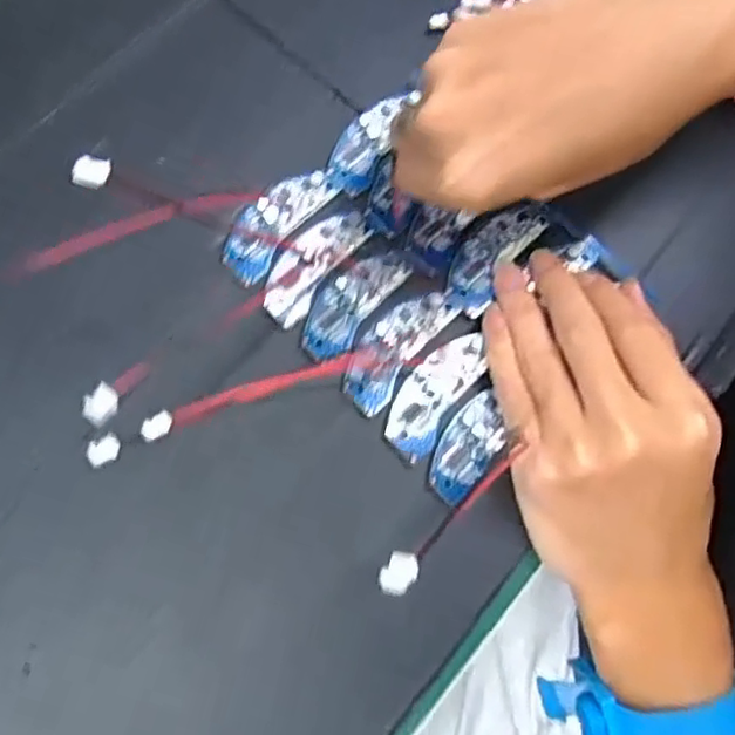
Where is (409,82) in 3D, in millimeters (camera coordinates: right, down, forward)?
(21, -145, 354)

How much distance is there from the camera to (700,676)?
12.34 inches

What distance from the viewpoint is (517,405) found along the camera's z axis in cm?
30.7

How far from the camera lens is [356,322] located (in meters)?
0.320

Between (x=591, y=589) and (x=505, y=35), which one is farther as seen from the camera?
(x=591, y=589)

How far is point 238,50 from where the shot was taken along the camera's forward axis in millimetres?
347

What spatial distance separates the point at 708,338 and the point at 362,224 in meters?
0.167

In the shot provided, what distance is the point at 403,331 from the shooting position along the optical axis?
324 mm

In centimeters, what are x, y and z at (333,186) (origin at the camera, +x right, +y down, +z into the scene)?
(-1.6, -8.6, 33.3)

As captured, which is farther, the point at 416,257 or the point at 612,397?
the point at 416,257

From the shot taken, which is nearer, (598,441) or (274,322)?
(598,441)

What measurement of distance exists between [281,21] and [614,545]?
11.31 inches

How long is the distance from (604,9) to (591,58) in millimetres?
17

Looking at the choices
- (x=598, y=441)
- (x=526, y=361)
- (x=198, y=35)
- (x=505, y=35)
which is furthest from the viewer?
(x=198, y=35)

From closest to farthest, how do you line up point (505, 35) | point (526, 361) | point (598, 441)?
point (505, 35) → point (598, 441) → point (526, 361)

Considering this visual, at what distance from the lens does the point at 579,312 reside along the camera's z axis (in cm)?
30.5

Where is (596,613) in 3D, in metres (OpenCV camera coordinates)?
(0.090, 0.095, 0.316)

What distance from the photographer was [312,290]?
0.323 m

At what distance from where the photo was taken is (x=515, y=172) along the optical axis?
0.819ft

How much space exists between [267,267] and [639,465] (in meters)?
0.168

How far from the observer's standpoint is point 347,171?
0.339 meters

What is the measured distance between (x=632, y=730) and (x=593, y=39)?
0.858 feet

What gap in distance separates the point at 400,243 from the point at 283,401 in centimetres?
9.0
